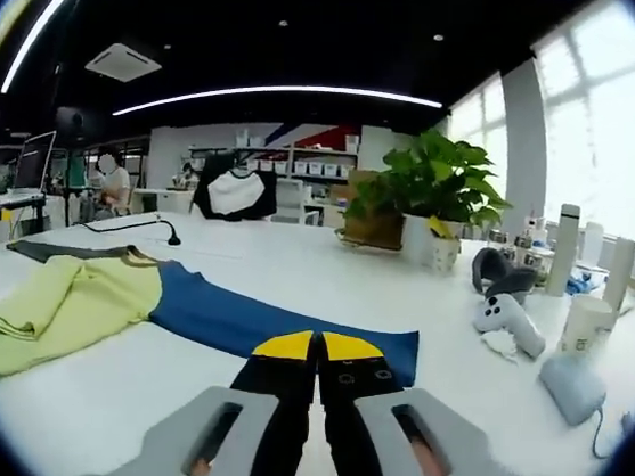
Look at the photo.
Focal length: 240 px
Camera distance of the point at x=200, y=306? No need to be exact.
0.28 meters
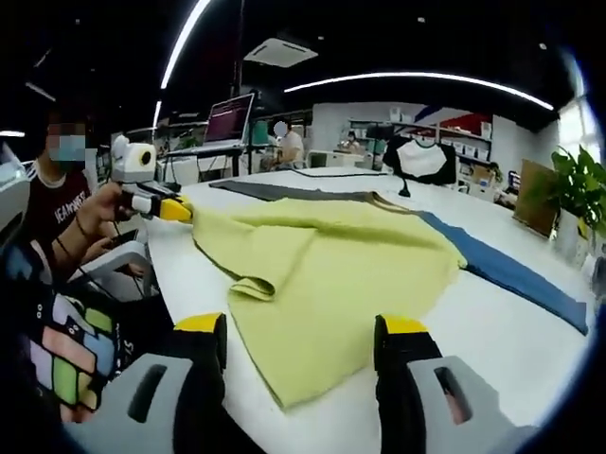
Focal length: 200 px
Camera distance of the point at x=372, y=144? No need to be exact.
3.70 meters
